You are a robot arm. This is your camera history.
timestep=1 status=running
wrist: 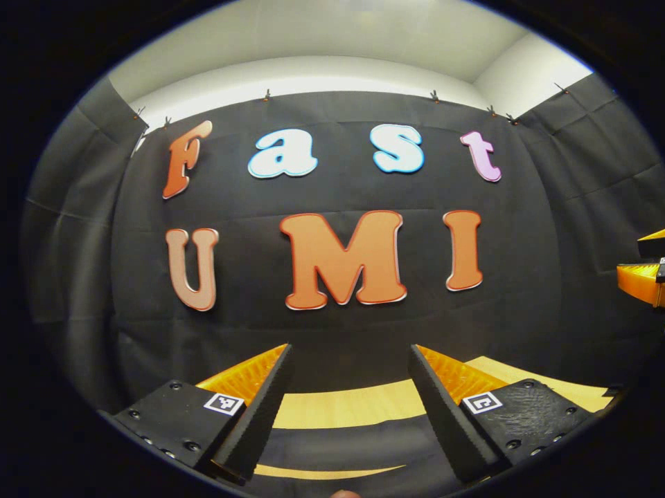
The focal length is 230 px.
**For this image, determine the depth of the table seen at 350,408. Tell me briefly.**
That's 53.8 centimeters.

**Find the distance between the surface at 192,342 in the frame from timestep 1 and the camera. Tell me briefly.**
The camera is 62.6 centimeters from the surface at 192,342 in the frame from timestep 1.

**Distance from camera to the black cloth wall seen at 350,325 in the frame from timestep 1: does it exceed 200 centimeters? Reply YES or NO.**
NO

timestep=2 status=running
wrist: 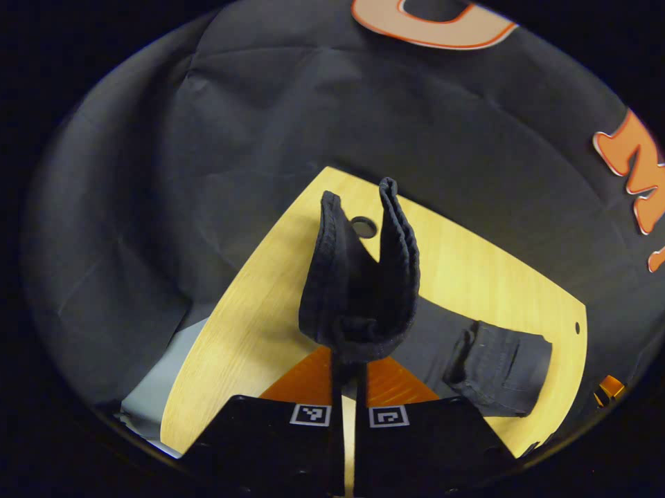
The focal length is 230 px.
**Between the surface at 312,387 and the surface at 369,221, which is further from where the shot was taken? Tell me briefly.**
That would be the surface at 369,221.

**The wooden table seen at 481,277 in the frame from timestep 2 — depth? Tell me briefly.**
That's 35.3 centimeters.

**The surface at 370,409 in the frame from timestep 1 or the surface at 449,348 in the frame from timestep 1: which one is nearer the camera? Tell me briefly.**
I'd say the surface at 370,409 in the frame from timestep 1.

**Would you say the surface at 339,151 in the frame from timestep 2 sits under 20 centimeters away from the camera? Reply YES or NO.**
NO

